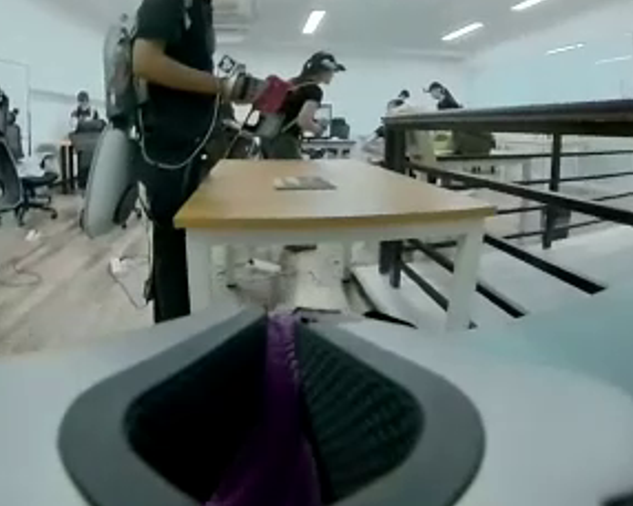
The standing person at pixel 191,116 is at a depth of 0.91 m.
The estimated depth of the spot at 1,20 from the camera is 2.03 m.
From the lens, the spot at 120,272 is about 2.05 m away.
The spot at 138,244 appears at a camera distance of 2.56 m.
The range from the camera to the spot at 317,297 is 1.98 m.
